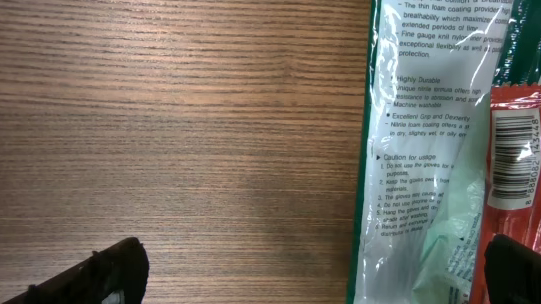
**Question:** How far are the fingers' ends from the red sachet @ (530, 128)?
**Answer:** The gap is 7.5 cm.

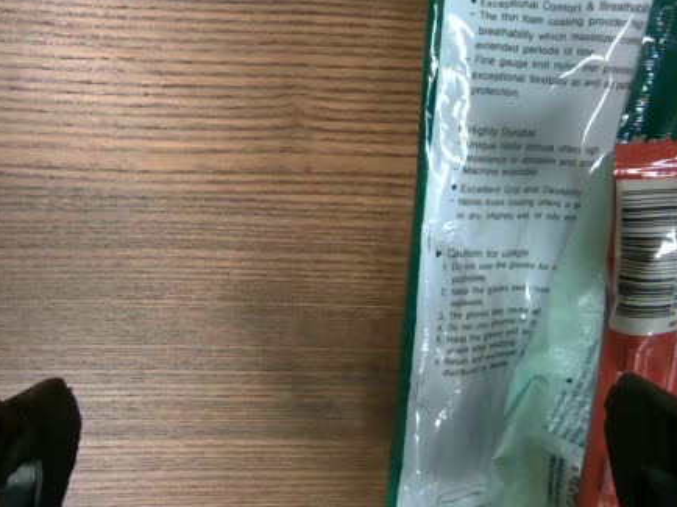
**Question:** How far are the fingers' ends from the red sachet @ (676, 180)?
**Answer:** The gap is 7.8 cm.

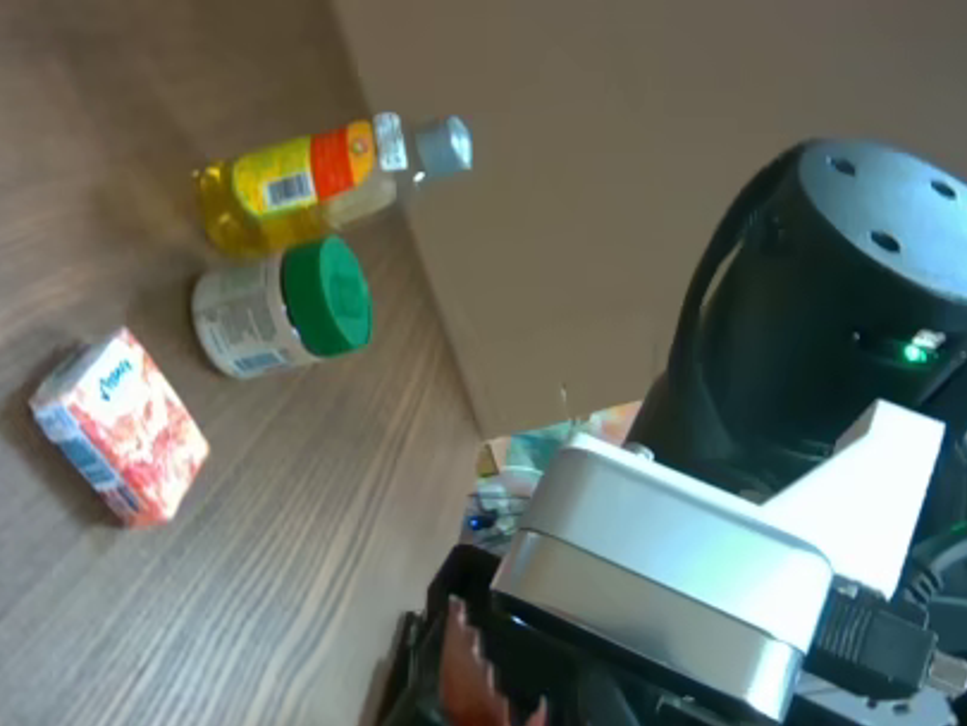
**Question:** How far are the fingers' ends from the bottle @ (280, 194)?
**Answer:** The gap is 42.0 cm.

